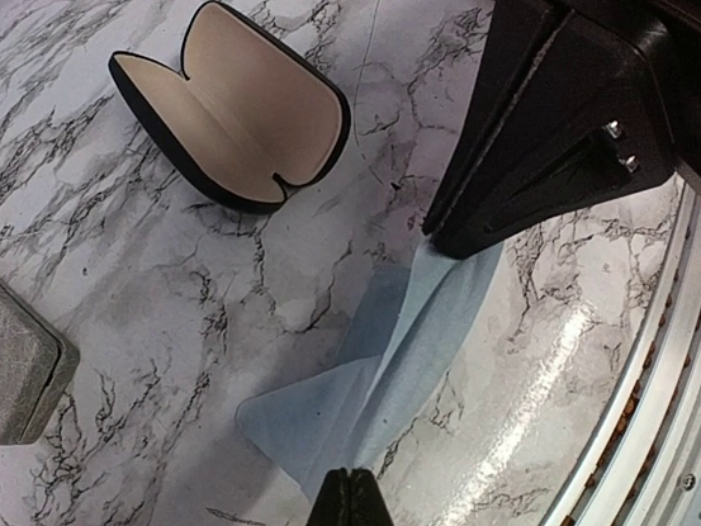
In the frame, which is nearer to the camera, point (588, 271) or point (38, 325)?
point (38, 325)

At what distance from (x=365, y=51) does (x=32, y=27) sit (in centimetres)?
36.9

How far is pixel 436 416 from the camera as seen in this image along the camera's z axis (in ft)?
0.629

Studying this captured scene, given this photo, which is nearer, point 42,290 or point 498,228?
point 498,228

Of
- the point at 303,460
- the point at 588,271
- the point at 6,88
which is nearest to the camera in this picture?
the point at 303,460

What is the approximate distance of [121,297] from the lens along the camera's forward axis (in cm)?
21.2

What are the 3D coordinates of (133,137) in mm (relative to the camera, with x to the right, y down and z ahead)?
(-146, -85, 255)

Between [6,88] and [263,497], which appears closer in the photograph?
[263,497]

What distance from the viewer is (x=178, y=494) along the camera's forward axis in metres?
0.174

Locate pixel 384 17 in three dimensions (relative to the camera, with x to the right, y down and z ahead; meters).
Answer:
(0.028, -0.196, 0.303)

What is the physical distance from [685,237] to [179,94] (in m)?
0.351

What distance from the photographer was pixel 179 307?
211mm

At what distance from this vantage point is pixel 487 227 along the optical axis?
125mm

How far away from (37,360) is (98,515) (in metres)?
0.085

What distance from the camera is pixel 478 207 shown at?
0.371 ft

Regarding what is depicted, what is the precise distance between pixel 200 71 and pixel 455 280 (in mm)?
231

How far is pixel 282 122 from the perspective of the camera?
22.5 cm

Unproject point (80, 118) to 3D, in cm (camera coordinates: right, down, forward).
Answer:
(-20.1, -10.8, 26.4)

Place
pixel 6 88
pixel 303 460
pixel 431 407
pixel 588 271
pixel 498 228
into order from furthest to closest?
pixel 6 88, pixel 588 271, pixel 431 407, pixel 303 460, pixel 498 228

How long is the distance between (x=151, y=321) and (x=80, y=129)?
16.6 cm

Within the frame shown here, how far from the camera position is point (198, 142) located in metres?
0.204

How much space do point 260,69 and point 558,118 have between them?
0.188m

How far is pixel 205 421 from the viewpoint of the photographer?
18.9cm
